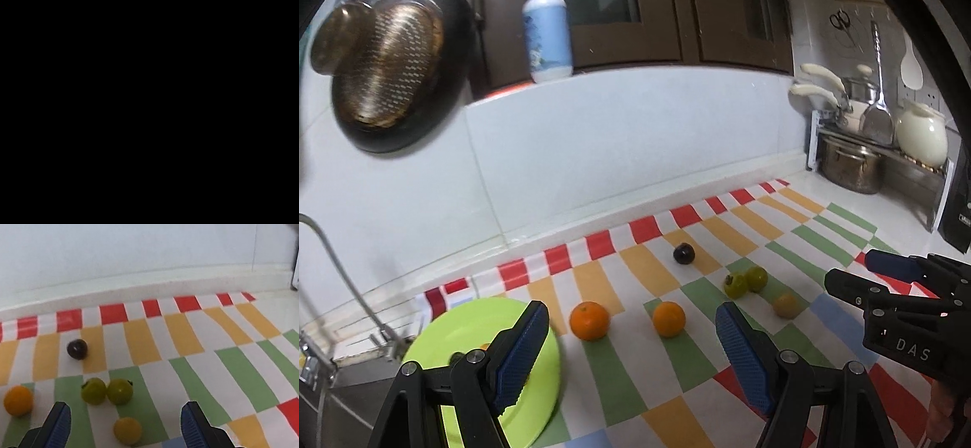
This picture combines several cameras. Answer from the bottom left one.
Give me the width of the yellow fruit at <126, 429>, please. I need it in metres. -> The yellow fruit at <126, 429>: about 0.03 m.
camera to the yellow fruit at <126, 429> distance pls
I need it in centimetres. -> Somewhere near 21 cm.
